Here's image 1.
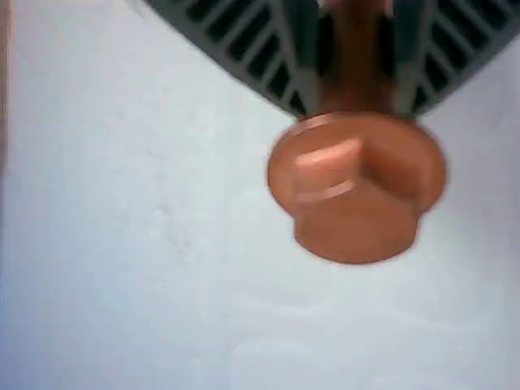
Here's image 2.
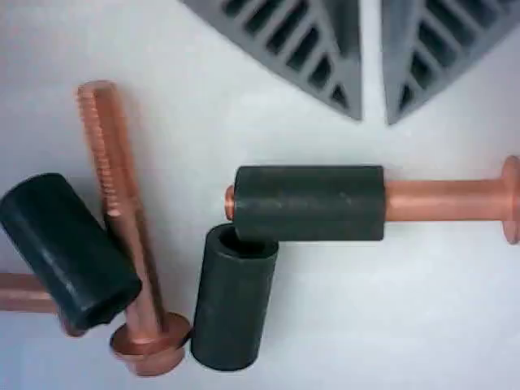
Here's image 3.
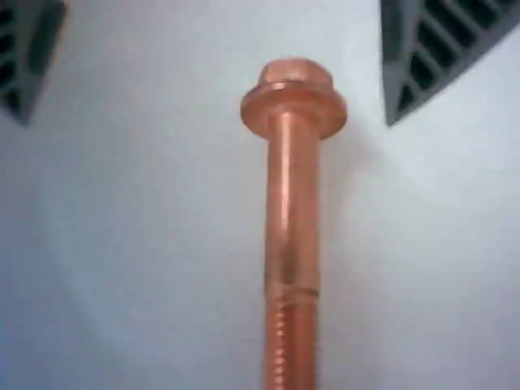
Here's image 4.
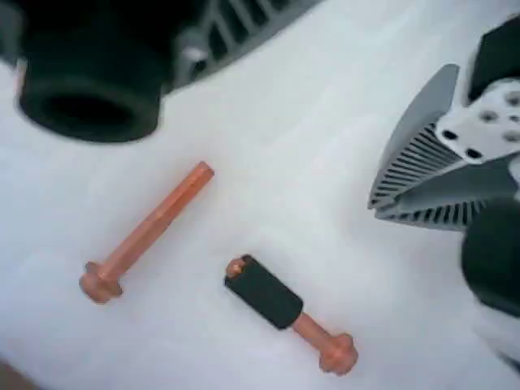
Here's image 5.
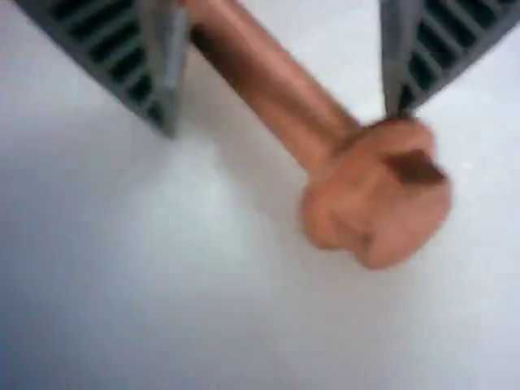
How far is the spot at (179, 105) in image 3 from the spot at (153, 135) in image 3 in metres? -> roughly 0.017m
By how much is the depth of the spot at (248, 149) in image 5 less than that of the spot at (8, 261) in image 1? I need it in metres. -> 0.110m
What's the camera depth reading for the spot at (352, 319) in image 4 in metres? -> roughly 0.302m
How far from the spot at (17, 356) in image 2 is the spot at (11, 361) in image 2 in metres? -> roughly 0.003m
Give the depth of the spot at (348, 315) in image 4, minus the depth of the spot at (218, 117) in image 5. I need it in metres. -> 0.176m
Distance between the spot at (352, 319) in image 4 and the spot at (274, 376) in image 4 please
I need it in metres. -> roughly 0.078m
